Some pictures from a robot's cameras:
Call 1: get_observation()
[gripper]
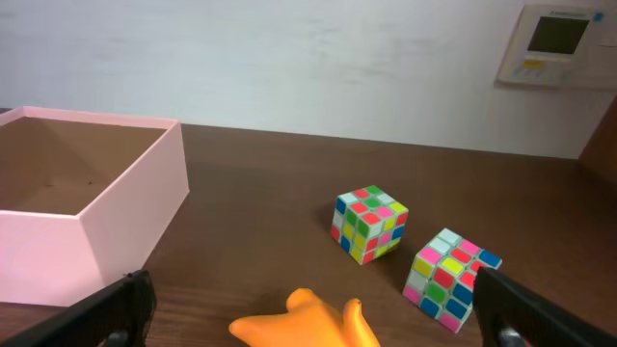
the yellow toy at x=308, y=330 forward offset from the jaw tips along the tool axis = 6.7 centimetres.
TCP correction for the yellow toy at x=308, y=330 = 0.2 centimetres to the right and 10.3 centimetres down.
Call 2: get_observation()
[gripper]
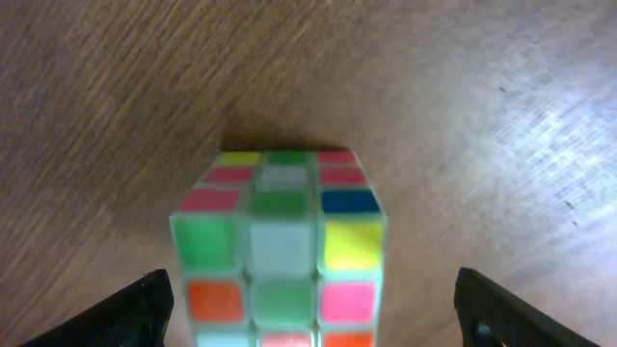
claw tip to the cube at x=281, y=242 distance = 2.3 centimetres.
